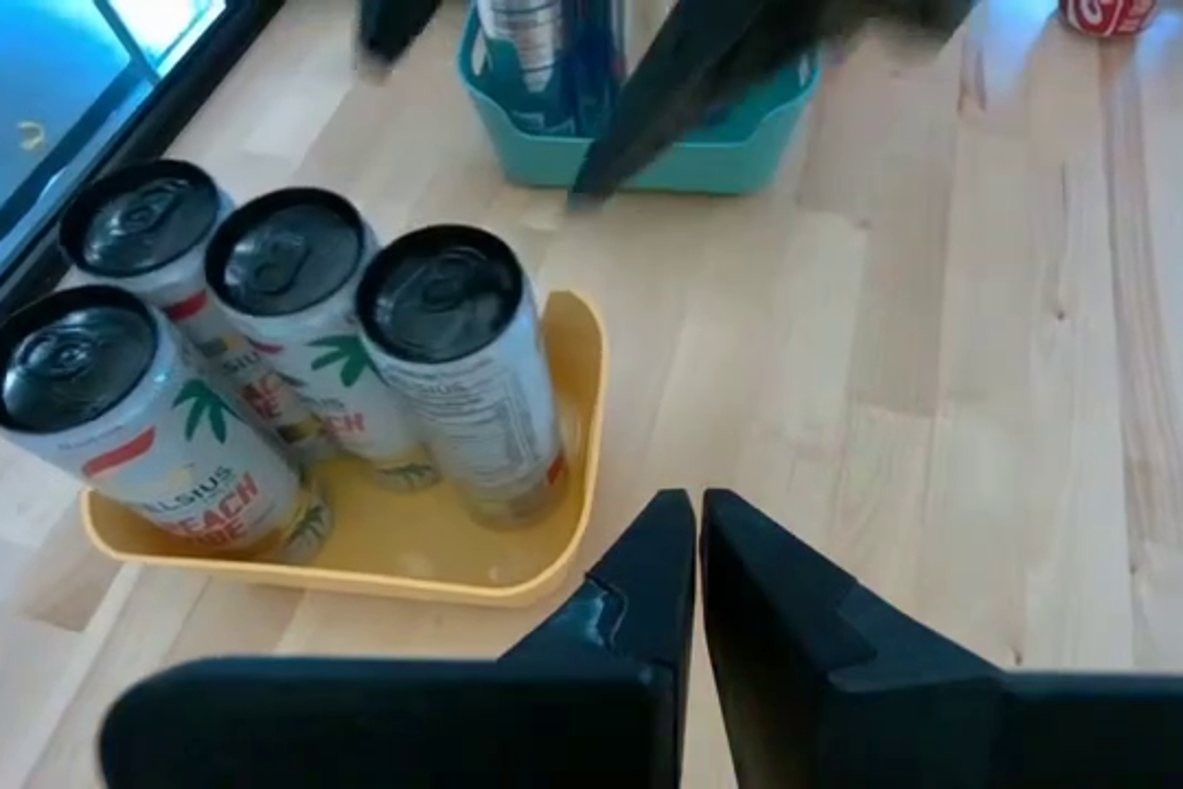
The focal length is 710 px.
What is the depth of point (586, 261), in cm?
43.4
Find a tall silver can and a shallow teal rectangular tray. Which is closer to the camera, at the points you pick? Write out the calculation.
Tall silver can: pixel (99, 395), depth ≈ 22.5 cm
Shallow teal rectangular tray: pixel (726, 156), depth ≈ 41.5 cm
Comparison: 22.5 < 41.5
Answer: tall silver can
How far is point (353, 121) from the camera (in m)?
0.50
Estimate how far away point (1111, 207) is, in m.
0.45
